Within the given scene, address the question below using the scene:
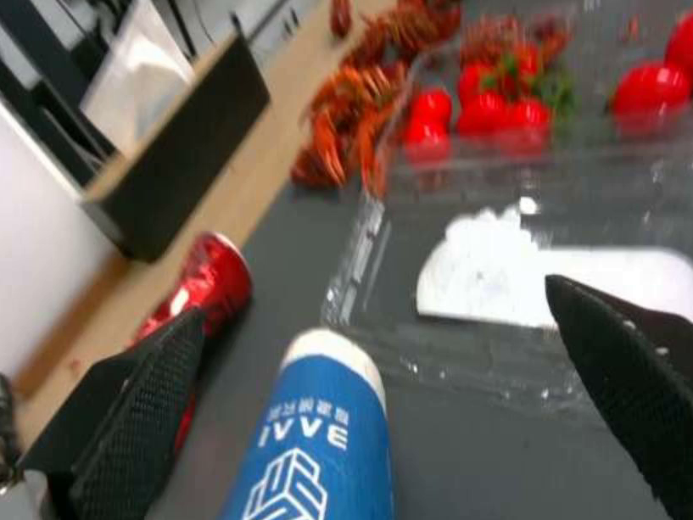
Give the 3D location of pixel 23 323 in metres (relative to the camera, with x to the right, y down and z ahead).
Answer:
(-0.344, 0.051, 0.427)

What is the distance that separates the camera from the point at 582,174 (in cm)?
21.9

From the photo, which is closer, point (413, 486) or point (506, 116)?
point (413, 486)

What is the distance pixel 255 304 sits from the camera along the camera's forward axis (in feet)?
0.998

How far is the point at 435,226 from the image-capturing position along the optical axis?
9.89 inches

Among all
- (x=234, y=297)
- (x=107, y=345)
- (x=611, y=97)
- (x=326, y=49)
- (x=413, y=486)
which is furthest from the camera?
(x=326, y=49)

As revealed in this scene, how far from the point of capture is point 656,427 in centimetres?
8.1

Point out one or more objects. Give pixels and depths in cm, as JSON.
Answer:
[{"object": "cup", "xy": [312, 460], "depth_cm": 13.4}]

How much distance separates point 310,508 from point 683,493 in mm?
89

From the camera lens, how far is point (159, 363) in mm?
92

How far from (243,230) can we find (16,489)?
316mm

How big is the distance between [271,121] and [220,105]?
7.0cm

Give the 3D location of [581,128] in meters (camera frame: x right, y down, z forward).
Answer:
(0.125, -0.052, 0.222)

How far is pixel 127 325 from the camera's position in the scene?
38.8cm

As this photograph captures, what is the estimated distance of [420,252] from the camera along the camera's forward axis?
0.248 meters

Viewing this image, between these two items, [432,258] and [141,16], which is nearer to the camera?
[432,258]

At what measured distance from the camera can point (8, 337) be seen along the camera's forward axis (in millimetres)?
418

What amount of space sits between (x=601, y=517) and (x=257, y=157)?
36.7 centimetres
